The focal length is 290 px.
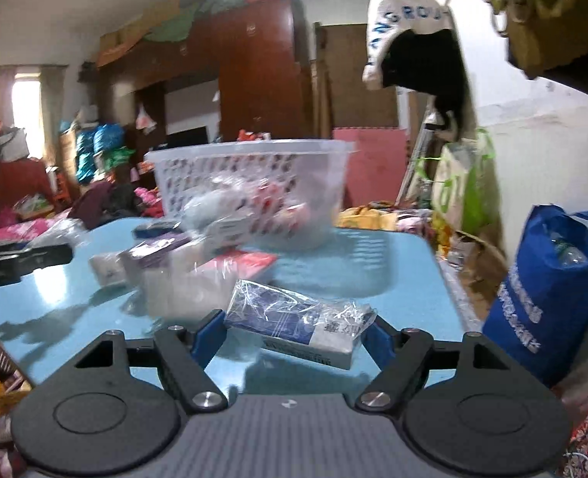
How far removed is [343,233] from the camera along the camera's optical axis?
400 millimetres

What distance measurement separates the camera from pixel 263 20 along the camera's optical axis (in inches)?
81.29

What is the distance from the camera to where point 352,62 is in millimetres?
2474

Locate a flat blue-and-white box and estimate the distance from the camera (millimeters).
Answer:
(297, 329), 117 millimeters

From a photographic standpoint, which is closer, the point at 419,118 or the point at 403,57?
the point at 403,57

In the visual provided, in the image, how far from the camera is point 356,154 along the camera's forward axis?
2.682 metres

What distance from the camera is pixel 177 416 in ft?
0.155

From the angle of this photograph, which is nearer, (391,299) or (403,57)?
(391,299)

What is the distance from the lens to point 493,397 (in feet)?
0.154

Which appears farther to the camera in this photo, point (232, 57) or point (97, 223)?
point (232, 57)

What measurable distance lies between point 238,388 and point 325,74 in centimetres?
298.9

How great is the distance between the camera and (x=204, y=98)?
2912 mm

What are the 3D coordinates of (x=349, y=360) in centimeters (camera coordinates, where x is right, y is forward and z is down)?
(2.3, 10.9, 5.0)

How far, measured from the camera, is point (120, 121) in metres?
2.833

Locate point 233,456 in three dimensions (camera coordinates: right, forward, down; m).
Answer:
(-0.011, 0.039, 0.038)

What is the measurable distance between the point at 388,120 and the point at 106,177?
305.4 centimetres

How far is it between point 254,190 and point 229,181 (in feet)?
0.110

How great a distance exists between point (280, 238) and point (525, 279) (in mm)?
443
